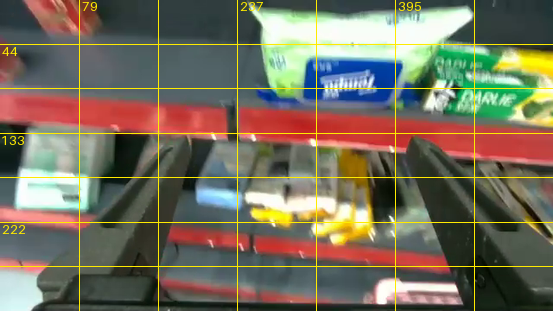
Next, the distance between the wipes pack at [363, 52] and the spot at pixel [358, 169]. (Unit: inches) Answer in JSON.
{"answer_in": 20.1}

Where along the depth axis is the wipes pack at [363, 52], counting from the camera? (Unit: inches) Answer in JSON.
{"answer_in": 10.3}

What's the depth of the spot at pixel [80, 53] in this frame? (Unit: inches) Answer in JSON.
{"answer_in": 16.7}

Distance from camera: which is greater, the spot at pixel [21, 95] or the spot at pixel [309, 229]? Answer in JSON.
{"answer": "spot at pixel [309, 229]"}

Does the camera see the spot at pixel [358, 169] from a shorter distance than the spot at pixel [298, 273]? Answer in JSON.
{"answer": true}

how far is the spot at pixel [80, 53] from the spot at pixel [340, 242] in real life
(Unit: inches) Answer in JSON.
{"answer_in": 24.4}

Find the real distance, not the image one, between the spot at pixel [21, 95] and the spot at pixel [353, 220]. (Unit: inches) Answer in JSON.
{"answer_in": 25.1}

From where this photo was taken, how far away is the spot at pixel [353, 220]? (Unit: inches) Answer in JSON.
{"answer_in": 26.1}

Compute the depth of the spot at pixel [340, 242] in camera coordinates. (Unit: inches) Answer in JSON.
{"answer_in": 26.2}

